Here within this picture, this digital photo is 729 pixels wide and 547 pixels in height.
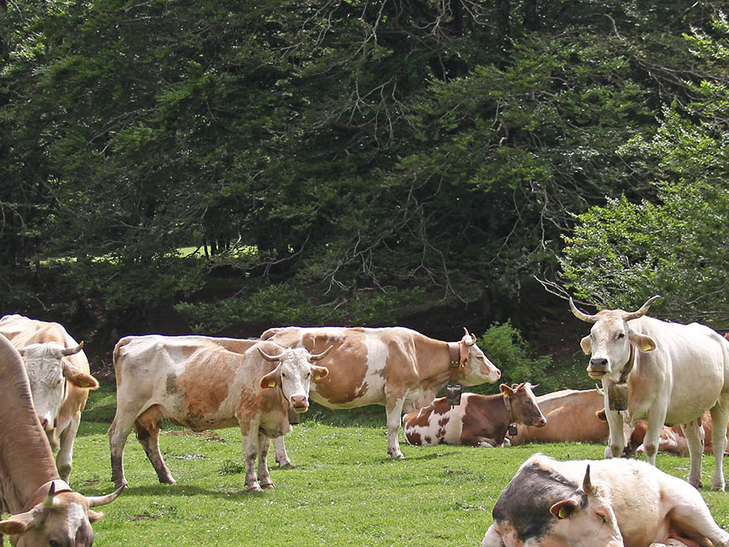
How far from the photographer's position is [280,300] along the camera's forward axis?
30487 millimetres

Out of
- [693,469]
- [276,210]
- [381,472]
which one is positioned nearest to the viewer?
[693,469]

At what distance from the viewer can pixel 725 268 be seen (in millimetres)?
24302

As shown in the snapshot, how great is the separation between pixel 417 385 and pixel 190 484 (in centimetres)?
618

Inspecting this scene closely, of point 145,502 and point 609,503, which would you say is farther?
point 145,502

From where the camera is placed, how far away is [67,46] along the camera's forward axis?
116 ft

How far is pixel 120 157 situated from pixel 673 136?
14603 millimetres

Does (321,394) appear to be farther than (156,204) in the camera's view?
No

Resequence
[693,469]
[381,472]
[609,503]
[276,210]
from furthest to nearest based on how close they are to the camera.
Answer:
1. [276,210]
2. [381,472]
3. [693,469]
4. [609,503]

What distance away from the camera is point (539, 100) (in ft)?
101

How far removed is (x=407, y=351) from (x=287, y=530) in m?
9.30

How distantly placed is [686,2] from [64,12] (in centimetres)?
1732

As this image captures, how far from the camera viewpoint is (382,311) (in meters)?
30.6

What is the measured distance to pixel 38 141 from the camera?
1508 inches

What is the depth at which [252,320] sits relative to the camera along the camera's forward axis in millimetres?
31260

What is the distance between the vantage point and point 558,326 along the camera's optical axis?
3538 cm

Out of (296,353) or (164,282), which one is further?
(164,282)

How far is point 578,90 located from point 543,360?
677 centimetres

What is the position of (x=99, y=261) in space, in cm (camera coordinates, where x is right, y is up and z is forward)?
(-733, 31, 3526)

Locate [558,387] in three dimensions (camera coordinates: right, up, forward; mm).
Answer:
(4564, -2672, 28978)

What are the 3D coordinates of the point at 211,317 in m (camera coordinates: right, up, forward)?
(-3.80, -1.13, 31.53)

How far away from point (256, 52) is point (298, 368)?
52.8 ft

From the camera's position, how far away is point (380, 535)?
13.5m
